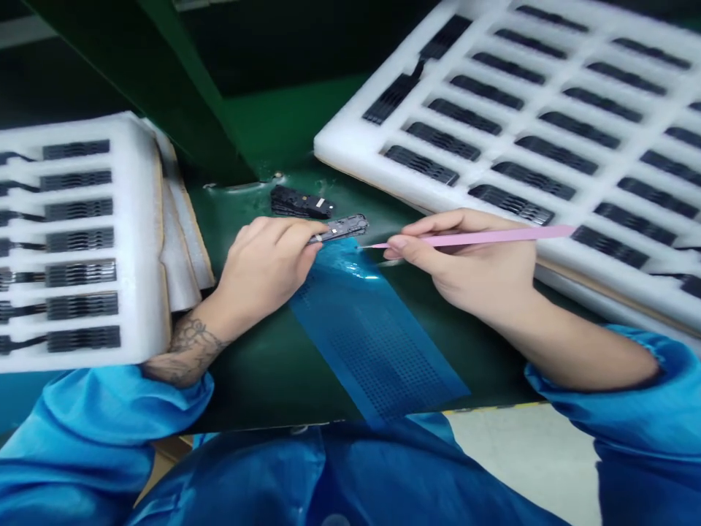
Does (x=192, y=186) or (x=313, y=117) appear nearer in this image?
(x=192, y=186)

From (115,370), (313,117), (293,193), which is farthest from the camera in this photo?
(313,117)

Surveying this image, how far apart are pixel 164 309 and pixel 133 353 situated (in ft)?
0.15

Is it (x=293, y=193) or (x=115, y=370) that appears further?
(x=293, y=193)

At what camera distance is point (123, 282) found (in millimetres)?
141

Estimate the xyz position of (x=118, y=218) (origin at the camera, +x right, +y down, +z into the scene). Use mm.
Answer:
(-174, -45, 144)

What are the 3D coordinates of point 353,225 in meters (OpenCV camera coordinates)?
(0.001, -0.051, 0.242)

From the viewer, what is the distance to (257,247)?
180mm

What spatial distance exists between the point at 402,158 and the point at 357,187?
6.1 cm

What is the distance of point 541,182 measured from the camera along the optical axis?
231mm

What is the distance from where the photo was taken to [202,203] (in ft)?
0.79

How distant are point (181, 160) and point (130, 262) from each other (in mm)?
187

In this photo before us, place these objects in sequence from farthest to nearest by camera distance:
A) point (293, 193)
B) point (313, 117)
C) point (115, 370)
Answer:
1. point (313, 117)
2. point (293, 193)
3. point (115, 370)

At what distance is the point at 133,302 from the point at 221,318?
2.63 inches

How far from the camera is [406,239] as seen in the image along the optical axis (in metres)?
0.19

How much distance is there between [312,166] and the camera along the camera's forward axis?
0.849ft

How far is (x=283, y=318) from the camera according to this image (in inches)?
9.54

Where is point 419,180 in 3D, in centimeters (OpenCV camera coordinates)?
(5.5, -9.1, 20.7)

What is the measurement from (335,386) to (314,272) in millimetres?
159

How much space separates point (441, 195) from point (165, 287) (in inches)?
10.15

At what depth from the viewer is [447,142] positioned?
0.22 metres

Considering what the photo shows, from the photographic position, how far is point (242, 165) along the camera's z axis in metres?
0.24
